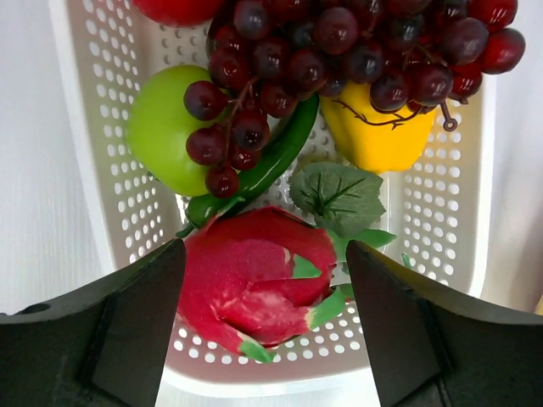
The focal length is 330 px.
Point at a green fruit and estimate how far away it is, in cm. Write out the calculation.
Location: (161, 125)
Edges: (164, 183), (175, 66)
Size in pixels = sqrt((175 - 164)^2 + (183 - 66)^2) = 118 px
Actual size ≈ 7.0 cm
Distance = focal length * actual size / size in pixels = 330 * 7.0 / 118 = 19.6 cm
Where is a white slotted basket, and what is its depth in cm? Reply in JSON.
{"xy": [112, 48], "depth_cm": 20.7}
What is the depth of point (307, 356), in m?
0.23
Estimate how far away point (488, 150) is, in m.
0.20
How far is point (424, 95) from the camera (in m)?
0.16
